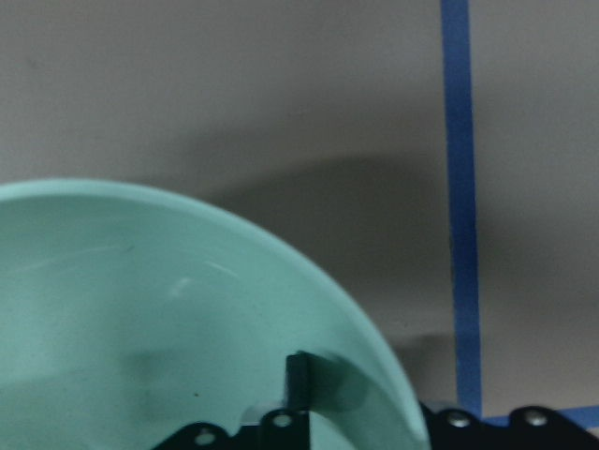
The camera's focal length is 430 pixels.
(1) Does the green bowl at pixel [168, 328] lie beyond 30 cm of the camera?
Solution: no
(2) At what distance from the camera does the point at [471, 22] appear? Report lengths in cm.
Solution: about 15.4 cm
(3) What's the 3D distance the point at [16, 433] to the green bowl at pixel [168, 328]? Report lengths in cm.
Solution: about 6.7 cm
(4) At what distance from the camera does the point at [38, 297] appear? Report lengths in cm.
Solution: about 15.0 cm
